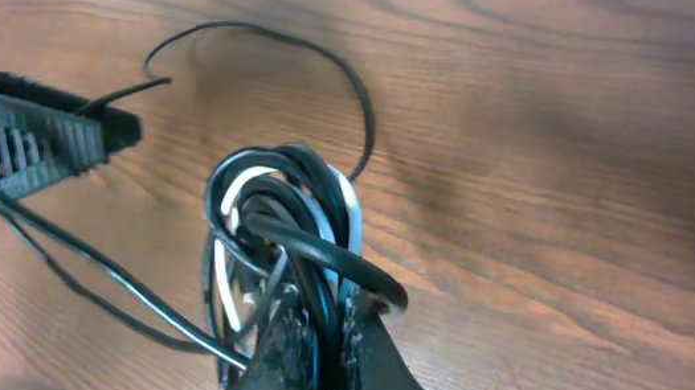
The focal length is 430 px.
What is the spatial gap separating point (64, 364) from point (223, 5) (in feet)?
1.26

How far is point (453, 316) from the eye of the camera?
0.29 metres

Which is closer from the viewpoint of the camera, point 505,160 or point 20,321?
point 505,160

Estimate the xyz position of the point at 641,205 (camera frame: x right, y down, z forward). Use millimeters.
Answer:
(185, 6, 282)

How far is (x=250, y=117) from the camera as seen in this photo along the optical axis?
0.39 m

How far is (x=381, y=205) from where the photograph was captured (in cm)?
33.0

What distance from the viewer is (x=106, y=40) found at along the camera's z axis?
0.49m

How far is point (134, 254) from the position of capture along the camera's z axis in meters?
0.39

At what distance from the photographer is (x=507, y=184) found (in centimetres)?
30.8

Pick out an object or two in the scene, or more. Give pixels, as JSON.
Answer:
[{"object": "black cable", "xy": [351, 79]}]

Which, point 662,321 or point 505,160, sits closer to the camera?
point 662,321

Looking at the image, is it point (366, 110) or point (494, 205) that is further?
point (366, 110)

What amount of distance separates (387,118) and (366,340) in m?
0.29

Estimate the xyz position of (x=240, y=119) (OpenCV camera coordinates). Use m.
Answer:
(-0.100, -0.071, 0.393)

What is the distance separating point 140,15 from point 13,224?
27.6 cm

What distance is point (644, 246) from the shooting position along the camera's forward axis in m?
0.28

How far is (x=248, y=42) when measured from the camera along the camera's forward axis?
41.8 cm

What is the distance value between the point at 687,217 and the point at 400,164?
7.11 inches
